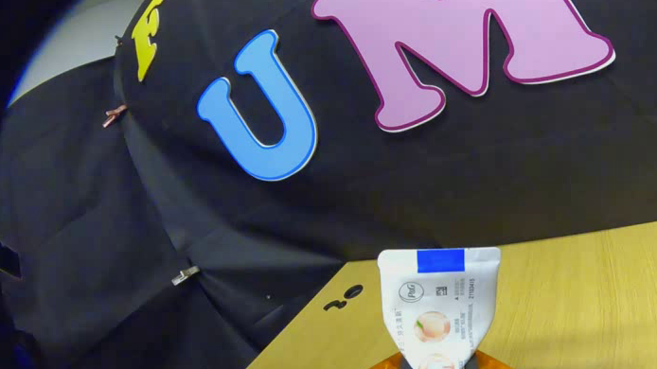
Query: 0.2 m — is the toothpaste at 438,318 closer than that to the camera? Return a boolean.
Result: true
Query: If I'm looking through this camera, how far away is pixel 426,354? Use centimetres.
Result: 10.5
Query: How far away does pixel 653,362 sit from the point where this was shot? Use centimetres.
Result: 11.0
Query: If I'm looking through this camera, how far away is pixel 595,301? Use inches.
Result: 9.6
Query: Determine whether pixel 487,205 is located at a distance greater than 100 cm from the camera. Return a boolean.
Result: false
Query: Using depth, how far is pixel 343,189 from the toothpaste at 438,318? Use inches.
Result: 20.0
